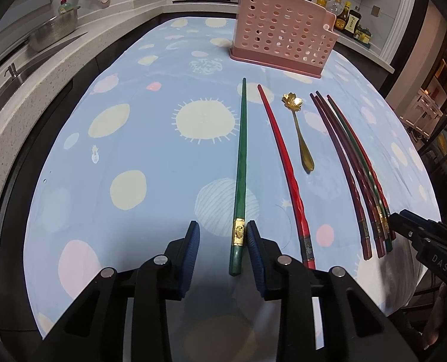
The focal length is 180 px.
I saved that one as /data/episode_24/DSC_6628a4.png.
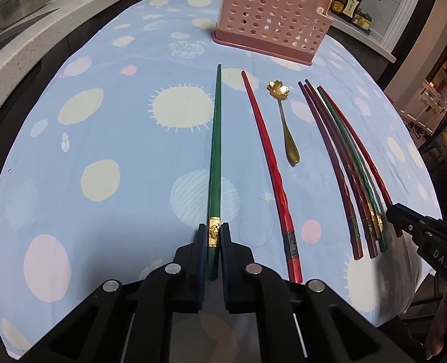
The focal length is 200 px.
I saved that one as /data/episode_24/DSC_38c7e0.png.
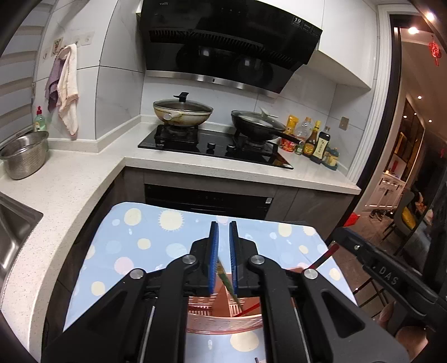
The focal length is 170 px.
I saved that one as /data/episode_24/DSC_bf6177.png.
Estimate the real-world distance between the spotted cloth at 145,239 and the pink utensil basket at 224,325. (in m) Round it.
0.28
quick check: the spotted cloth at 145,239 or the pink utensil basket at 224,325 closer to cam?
pink utensil basket
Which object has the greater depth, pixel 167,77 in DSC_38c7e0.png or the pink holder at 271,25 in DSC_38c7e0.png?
pink holder at 271,25 in DSC_38c7e0.png
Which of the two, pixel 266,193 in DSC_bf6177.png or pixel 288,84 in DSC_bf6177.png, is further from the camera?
pixel 288,84 in DSC_bf6177.png
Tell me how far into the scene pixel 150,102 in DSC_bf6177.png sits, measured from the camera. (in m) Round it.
1.02
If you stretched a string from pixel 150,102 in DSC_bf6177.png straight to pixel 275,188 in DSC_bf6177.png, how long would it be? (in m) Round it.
0.97
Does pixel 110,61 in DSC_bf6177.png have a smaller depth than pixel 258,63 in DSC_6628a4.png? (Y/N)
N
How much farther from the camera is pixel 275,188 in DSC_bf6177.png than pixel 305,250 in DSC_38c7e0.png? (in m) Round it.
0.63
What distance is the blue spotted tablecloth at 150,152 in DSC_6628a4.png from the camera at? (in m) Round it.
0.15
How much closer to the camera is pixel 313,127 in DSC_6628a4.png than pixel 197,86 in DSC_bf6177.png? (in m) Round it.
0.81
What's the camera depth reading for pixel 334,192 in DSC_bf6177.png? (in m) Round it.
0.85
